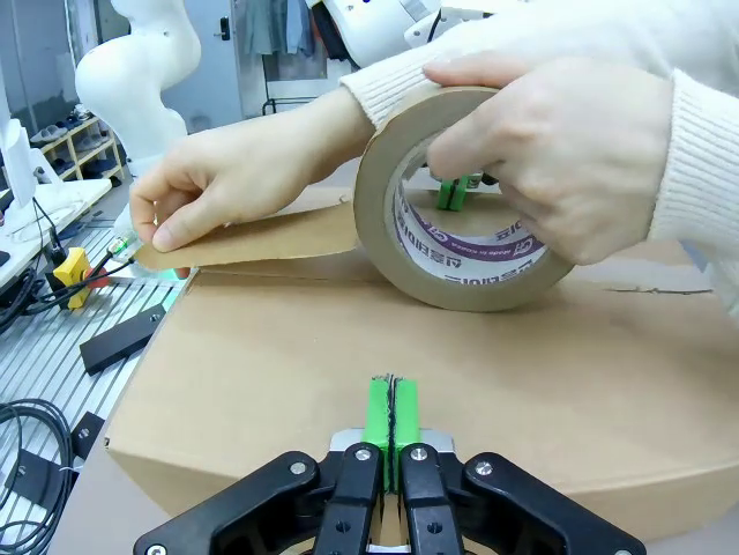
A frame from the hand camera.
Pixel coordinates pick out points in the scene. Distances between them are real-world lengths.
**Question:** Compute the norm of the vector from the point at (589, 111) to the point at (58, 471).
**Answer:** I'd say 57.1 cm.

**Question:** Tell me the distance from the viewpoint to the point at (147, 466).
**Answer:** The depth is 15.2 cm.

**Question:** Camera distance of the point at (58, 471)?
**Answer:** Close to 35.6 cm.

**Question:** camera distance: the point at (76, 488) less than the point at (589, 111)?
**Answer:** No

